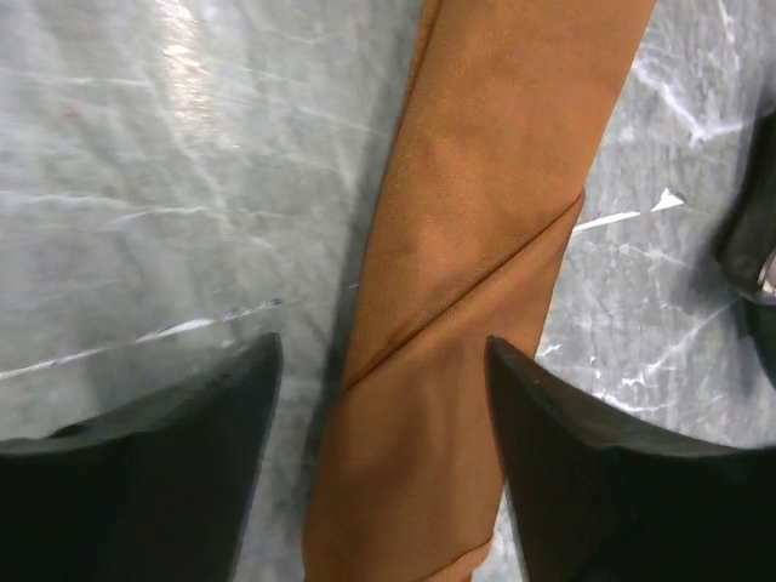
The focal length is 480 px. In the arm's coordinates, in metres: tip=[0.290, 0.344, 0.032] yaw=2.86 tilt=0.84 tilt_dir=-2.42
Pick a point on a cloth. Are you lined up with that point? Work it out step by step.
Cloth: pixel (515, 79)
Going straight down, the gripper lands at: (379, 347)
Gap right in the picture ≈ 0.047 m
Gap up in the picture ≈ 0.082 m
Picture right, in the arm's axes = (cos(yaw), sin(yaw)) = (cos(2.86), sin(2.86)) = (-0.961, 0.278)
Picture up, in the arm's axes = (-sin(yaw), cos(yaw)) = (-0.278, -0.961)
Move = gap right × picture right + gap up × picture up = 0.047 × (-0.961, 0.278) + 0.082 × (-0.278, -0.961) = (-0.068, -0.066) m
Goal = tip + move = (0.290, 0.344) + (-0.068, -0.066) = (0.222, 0.278) m
Length of the move = √((-0.068)² + (-0.066)²) = 0.095 m
Lined up (within 0.02 m)? 0.095 ≥ 0.02, so no
